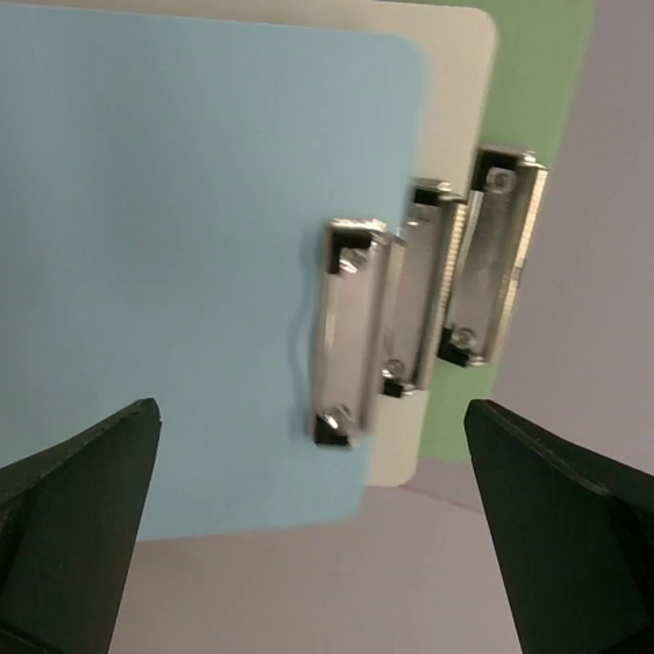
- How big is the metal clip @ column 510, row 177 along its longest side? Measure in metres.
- Around 0.096 m, longest side.
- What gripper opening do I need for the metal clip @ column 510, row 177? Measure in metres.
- roughly 0.025 m
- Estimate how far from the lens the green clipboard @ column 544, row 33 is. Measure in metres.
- 0.191 m.
